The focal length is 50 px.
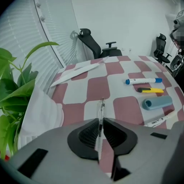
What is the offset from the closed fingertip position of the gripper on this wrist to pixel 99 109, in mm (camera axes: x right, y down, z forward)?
(-8, -13, 16)

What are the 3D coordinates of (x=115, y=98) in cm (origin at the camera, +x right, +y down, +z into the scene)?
(5.8, 1.7, 12.6)

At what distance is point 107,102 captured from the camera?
0.418ft

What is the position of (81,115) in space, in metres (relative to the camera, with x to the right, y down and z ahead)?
(-0.027, 0.056, 0.127)

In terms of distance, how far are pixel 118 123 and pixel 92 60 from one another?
285 millimetres

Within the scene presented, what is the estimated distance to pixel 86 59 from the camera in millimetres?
1353

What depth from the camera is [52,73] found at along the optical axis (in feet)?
0.943

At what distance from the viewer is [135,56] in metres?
0.211

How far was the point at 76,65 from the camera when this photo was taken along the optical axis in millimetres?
266

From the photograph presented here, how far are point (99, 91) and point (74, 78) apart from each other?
0.404 ft

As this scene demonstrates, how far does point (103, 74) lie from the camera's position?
7.15 inches

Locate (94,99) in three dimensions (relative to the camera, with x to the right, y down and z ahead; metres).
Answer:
(0.006, 0.018, 0.141)

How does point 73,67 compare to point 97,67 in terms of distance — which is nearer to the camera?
point 97,67

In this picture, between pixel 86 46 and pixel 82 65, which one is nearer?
pixel 82 65

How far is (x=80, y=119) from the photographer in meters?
0.122

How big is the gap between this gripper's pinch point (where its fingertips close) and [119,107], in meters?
0.041

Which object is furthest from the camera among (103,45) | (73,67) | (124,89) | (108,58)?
(103,45)

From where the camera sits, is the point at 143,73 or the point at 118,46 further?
the point at 118,46

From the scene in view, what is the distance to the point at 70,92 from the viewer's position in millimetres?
176

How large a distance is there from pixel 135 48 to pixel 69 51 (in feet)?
6.532

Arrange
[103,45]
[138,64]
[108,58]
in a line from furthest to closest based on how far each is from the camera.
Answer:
1. [103,45]
2. [108,58]
3. [138,64]

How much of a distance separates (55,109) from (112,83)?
165 mm

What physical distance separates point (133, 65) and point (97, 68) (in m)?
0.156

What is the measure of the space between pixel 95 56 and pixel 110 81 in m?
1.067

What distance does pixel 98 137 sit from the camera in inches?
3.72

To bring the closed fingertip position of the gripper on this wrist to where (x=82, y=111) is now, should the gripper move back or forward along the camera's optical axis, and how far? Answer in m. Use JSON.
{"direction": "forward", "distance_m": 0.024}

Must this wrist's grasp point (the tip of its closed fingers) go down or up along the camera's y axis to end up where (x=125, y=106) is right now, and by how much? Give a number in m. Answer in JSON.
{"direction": "up", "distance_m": 0.019}
